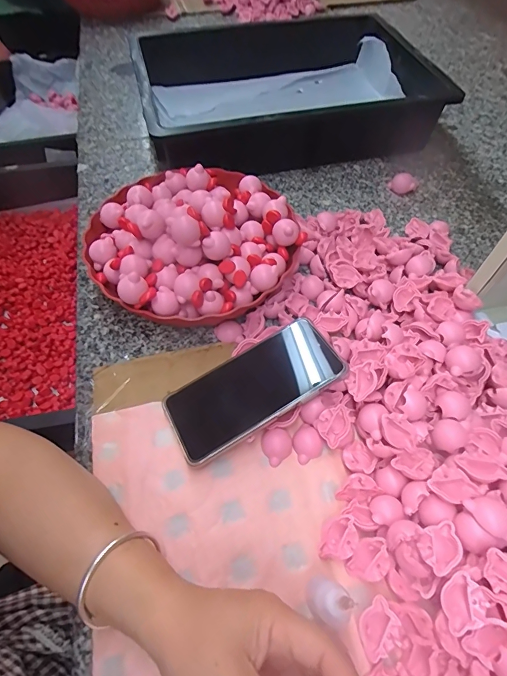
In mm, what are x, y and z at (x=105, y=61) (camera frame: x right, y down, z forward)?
(-269, -505, 719)

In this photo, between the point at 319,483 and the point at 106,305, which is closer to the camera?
the point at 319,483

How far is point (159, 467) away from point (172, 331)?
150 mm

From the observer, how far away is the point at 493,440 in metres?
0.331

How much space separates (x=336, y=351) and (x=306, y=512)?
0.485ft

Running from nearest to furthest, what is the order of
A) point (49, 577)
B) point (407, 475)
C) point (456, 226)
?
point (49, 577) → point (407, 475) → point (456, 226)

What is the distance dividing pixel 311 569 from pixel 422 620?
82 mm

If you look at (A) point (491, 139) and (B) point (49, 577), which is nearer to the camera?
(B) point (49, 577)

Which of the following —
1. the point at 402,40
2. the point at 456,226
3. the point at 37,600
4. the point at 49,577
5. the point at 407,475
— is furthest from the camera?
the point at 402,40

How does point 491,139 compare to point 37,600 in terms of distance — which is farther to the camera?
point 491,139

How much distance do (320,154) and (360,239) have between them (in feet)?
0.558

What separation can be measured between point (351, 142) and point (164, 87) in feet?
1.069

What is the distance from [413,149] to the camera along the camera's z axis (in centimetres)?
61.1

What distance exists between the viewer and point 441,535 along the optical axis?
29.1 cm

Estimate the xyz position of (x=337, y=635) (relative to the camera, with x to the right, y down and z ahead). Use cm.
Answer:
(6.1, 21.5, 28.4)

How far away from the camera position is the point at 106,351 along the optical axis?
1.369ft

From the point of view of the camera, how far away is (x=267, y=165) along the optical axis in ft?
1.890

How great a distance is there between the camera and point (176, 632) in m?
0.222

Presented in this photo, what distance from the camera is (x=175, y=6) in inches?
32.91

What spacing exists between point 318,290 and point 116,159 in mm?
373

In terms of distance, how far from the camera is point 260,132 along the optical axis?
509mm

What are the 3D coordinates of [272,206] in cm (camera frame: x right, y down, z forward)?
(2.1, -14.7, 43.9)

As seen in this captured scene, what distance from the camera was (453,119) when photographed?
66.8cm
